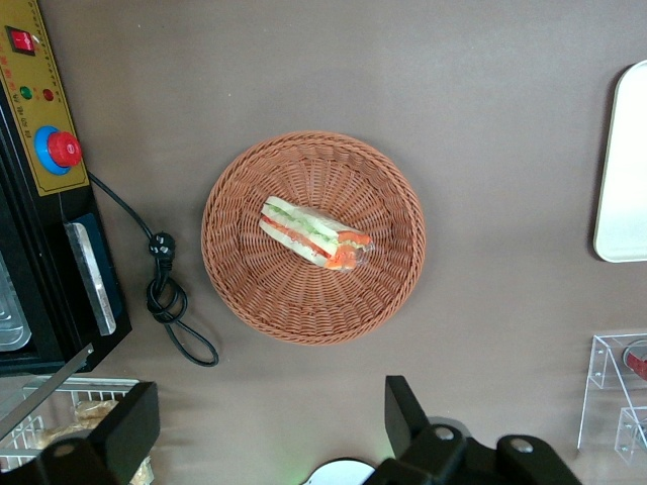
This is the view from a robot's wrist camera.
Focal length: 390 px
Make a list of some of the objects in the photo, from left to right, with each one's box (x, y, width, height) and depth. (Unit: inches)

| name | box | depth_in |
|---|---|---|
| white wire basket | [0, 377, 153, 108] | 27.3 |
| black yellow electric oven | [0, 0, 130, 375] | 18.7 |
| packaged bread | [33, 400, 121, 85] | 25.3 |
| round wicker basket | [202, 131, 224, 215] | 22.8 |
| wrapped sandwich | [259, 196, 114, 76] | 17.4 |
| clear acrylic stand | [577, 333, 70, 150] | 25.6 |
| white tray | [594, 61, 53, 202] | 21.6 |

